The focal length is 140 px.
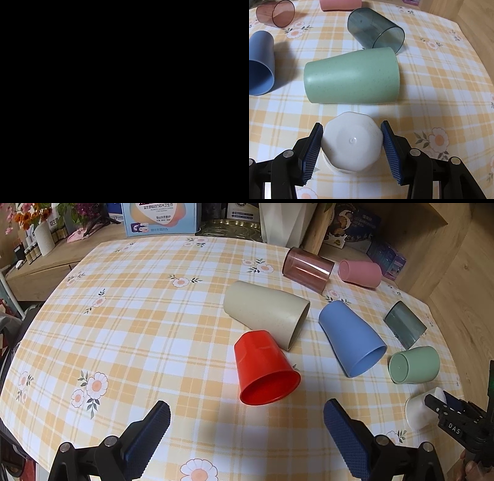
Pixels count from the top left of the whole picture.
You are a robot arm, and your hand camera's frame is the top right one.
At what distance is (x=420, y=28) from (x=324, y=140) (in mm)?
370

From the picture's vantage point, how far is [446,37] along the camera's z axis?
0.348 metres

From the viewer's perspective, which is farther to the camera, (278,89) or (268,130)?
(278,89)

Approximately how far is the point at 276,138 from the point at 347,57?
13.8 cm

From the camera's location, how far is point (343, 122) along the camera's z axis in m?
0.108

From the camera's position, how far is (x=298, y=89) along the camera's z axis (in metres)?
0.190

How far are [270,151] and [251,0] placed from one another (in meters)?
0.724

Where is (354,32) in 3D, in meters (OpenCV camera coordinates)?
(-0.028, -0.121, 0.237)

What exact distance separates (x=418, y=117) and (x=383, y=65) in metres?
0.101

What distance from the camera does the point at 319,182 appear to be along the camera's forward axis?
13.8 cm

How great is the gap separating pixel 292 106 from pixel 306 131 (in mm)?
44

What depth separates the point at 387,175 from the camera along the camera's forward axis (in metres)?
0.156

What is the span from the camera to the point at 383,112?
19.6cm

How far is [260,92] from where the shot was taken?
17.0cm

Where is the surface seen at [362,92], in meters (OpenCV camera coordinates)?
(-0.009, -0.008, 0.154)

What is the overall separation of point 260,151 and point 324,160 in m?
0.090

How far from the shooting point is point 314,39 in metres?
0.248

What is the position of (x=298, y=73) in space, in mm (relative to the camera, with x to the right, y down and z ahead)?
(-116, -42, 204)

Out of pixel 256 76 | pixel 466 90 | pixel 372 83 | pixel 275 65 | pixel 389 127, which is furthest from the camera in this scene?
pixel 466 90

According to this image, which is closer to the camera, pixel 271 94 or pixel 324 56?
pixel 271 94

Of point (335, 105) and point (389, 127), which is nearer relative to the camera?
point (389, 127)

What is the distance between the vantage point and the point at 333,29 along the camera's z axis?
272mm

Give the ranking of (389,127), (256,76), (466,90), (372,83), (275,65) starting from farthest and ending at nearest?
(466,90)
(275,65)
(256,76)
(372,83)
(389,127)
